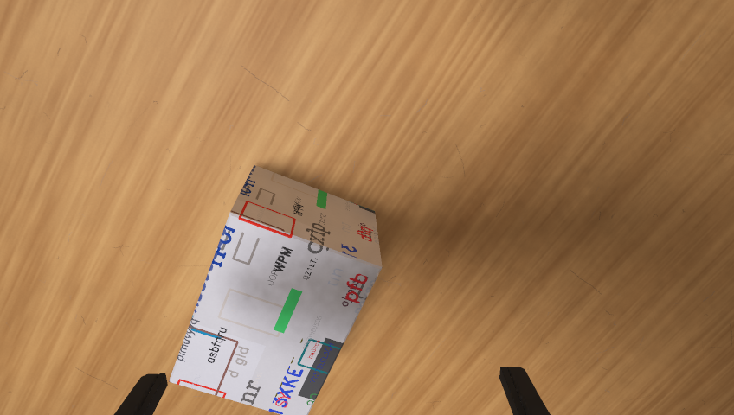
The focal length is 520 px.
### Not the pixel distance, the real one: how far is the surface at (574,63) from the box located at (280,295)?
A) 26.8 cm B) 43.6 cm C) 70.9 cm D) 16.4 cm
D)

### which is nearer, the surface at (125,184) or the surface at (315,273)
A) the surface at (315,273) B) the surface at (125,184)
A)

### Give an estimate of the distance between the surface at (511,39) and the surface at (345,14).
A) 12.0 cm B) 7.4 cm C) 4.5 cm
B)

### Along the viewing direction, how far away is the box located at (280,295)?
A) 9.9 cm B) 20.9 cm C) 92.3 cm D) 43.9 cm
B)

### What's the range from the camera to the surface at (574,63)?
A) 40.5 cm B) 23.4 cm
B)

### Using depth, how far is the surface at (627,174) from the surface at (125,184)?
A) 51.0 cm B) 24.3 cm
B)

